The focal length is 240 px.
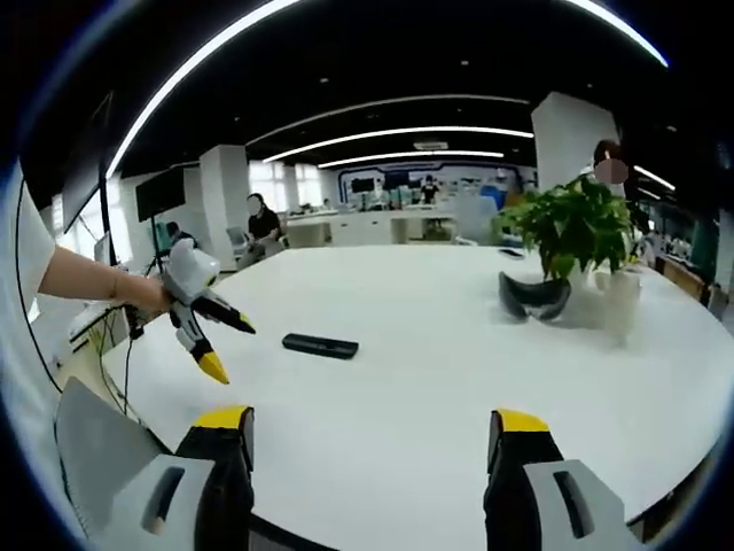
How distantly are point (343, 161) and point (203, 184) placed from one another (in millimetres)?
2766

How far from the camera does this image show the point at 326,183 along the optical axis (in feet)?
14.75

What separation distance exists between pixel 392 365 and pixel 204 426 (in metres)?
0.33

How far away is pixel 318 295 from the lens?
66.7 cm

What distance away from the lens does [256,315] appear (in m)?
0.59

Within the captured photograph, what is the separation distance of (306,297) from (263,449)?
0.47 metres

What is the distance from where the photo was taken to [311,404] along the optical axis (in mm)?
309

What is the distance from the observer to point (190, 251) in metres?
0.26

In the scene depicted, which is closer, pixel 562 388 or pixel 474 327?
pixel 562 388

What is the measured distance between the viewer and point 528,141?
118.09 inches

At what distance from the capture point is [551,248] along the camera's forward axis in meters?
0.40

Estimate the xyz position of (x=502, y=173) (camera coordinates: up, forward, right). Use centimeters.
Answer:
(243.8, 398.1, 275.8)

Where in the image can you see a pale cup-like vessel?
(621, 296)

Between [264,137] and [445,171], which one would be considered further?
[445,171]

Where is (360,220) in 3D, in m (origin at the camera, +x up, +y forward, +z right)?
(0.758, 2.489, -0.085)

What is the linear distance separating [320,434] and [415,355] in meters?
0.20

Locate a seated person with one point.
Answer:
[259, 220]

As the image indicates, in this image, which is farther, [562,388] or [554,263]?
[554,263]

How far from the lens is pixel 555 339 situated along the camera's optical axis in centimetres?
36.1
